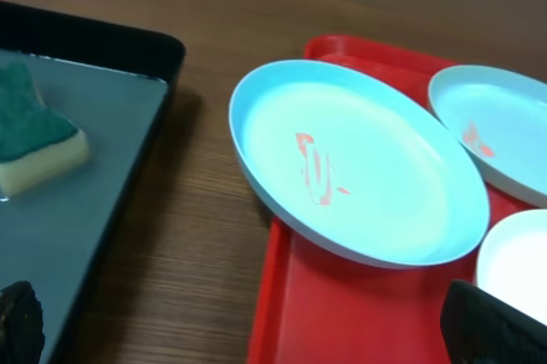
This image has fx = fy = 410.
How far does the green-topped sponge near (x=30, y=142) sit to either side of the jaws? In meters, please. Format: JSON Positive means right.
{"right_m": -0.121}
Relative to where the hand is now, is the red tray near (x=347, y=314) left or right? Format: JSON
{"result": "right"}
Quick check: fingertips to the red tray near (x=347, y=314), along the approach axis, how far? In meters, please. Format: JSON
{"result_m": 0.087}
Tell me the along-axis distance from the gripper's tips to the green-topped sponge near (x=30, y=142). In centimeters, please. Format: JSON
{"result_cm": 14.0}
